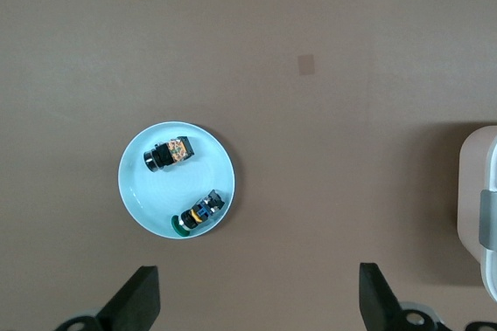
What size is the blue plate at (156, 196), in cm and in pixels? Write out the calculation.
Real size: about 18.4 cm
Opposite edges: (176, 121), (176, 238)
Apparent size = 238 - 121 = 117 px
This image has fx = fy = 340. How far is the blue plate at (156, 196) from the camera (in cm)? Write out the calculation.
Distance from the camera = focal length * real size / apparent size = 340 * 18.4 / 117 = 53.5 cm
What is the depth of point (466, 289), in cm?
52.7
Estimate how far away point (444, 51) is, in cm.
49.9
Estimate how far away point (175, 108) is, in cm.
53.3
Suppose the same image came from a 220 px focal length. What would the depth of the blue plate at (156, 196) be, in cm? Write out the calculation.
Distance from the camera = focal length * real size / apparent size = 220 * 18.4 / 117 = 34.6 cm
